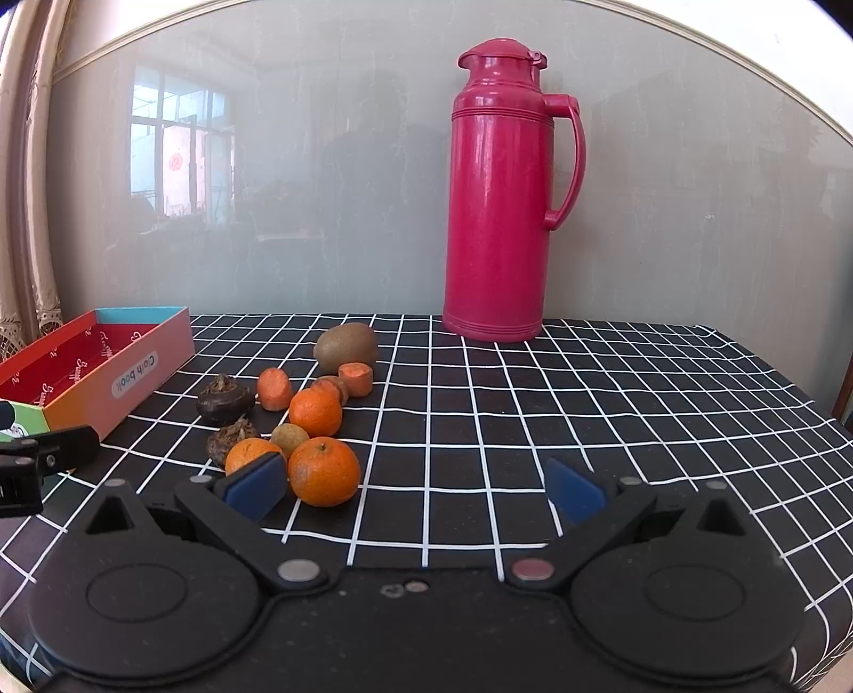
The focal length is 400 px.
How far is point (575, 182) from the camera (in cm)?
39.4
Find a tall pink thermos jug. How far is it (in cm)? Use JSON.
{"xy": [501, 222], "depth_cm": 43.1}
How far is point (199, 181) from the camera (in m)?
0.517
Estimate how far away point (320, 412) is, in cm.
27.4
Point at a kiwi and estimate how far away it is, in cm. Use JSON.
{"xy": [347, 343], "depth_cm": 36.3}
